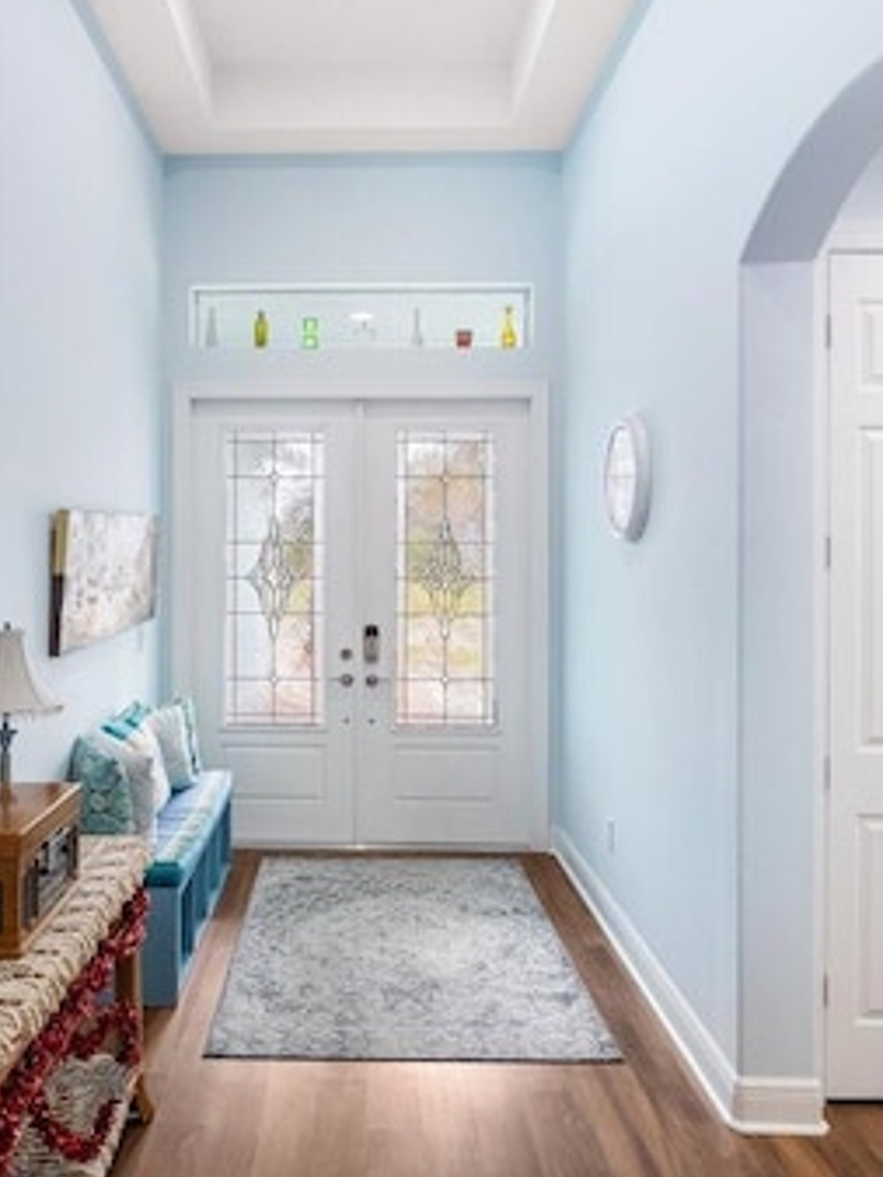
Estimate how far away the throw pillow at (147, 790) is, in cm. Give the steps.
Edge pixels: (136, 729), (151, 836)
Real span ≈ 38.2 cm
Span in the image = sqrt((151 - 136)^2 + (836 - 729)^2) = 108 px
Focal length ≈ 990 px
Depth = focal length * real span / span in the image = 990 * 38.2 / 108 = 350.2 cm
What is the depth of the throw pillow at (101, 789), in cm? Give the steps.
Edge pixels: (87, 731), (119, 835)
Real span ≈ 36.3 cm
Span in the image = sqrt((119 - 87)^2 + (835 - 731)^2) = 109 px
Depth = focal length * real span / span in the image = 990 * 36.3 / 109 = 329.7 cm
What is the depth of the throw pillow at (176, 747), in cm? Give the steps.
Edge pixels: (162, 705), (191, 785)
Real span ≈ 37.0 cm
Span in the image = sqrt((191 - 162)^2 + (785 - 705)^2) = 85 px
Depth = focal length * real span / span in the image = 990 * 37.0 / 85 = 430.9 cm
